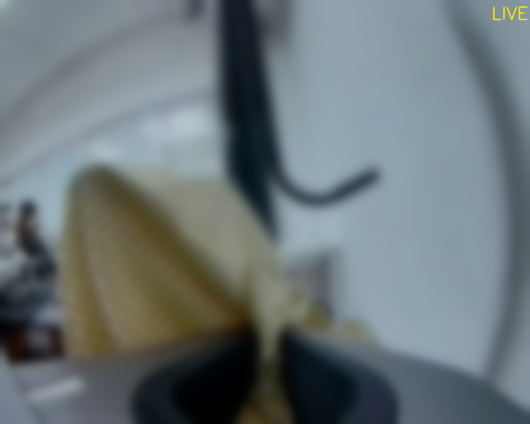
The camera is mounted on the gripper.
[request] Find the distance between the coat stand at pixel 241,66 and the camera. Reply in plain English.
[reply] Depth: 0.18 m.
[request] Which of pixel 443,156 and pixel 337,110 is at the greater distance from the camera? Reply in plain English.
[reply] Pixel 337,110, it's more distant.
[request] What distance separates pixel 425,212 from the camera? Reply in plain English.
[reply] Close to 0.44 m.
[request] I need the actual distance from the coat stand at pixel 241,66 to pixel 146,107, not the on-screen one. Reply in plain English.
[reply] 2.37 m or so.
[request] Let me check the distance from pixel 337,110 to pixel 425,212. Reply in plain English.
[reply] Around 0.70 m, point to point.
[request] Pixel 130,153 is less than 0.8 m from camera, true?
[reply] No
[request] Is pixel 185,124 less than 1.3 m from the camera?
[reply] No
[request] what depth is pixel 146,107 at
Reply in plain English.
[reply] It's about 1.92 m away.
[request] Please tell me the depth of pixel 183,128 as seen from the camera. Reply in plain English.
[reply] That's 1.91 m.
